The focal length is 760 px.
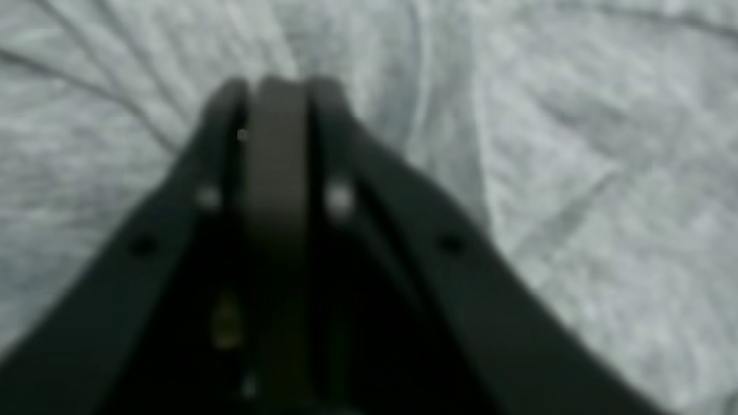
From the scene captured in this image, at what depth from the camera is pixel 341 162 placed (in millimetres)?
97

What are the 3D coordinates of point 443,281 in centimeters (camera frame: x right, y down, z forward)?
(0.8, 0.8, 8.2)

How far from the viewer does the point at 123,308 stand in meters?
0.076

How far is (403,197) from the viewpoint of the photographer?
0.309 ft

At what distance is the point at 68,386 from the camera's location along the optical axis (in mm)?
65

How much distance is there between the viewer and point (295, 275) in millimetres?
97

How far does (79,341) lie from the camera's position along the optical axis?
71 millimetres

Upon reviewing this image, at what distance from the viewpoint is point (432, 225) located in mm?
90

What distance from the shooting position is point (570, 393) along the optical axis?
0.223ft

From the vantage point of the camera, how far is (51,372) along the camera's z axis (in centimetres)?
6.6
